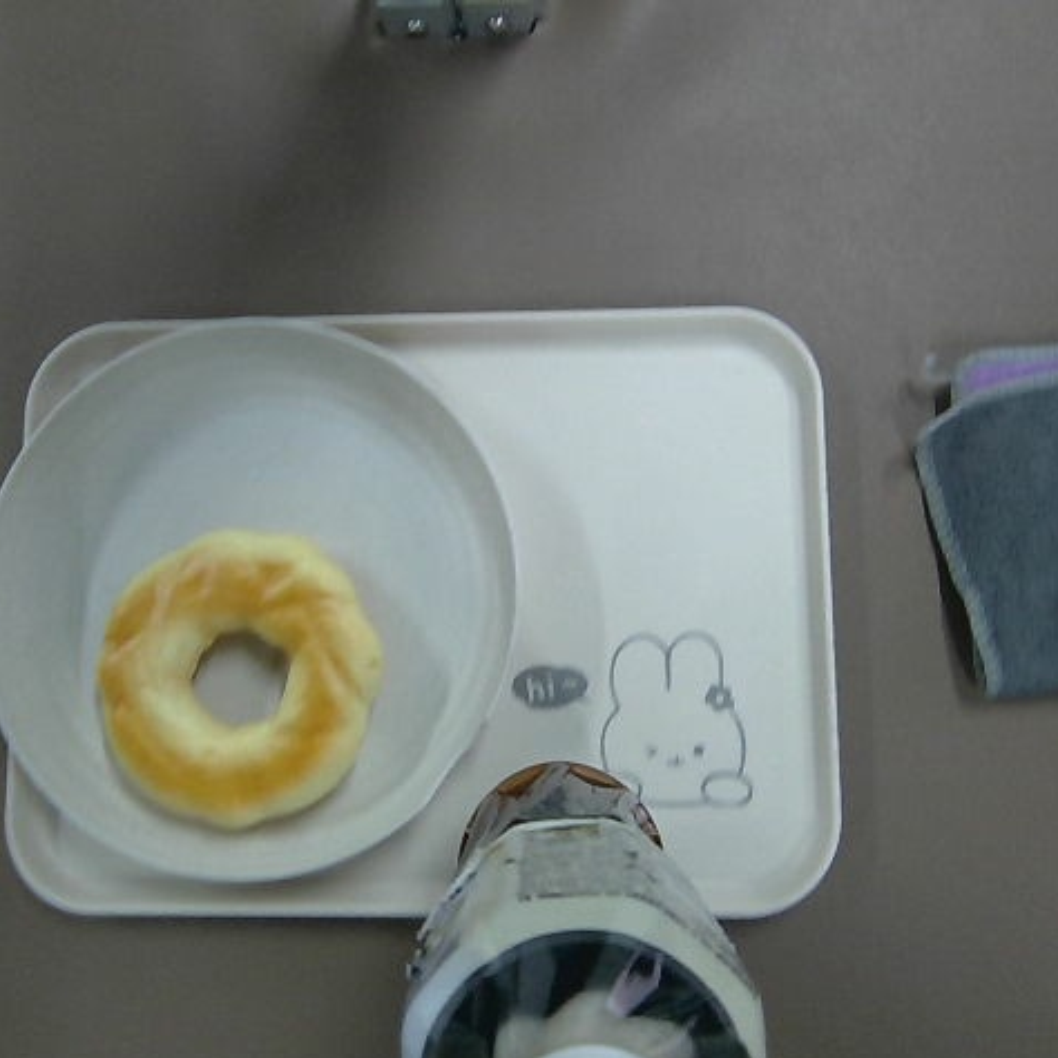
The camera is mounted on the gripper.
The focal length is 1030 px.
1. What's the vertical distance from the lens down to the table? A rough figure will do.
0.40 m.
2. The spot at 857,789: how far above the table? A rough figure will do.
0.00 m.
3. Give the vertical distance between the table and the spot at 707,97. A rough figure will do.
0.00 m.
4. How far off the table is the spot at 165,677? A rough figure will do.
0.03 m.
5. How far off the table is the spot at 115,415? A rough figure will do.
0.02 m.
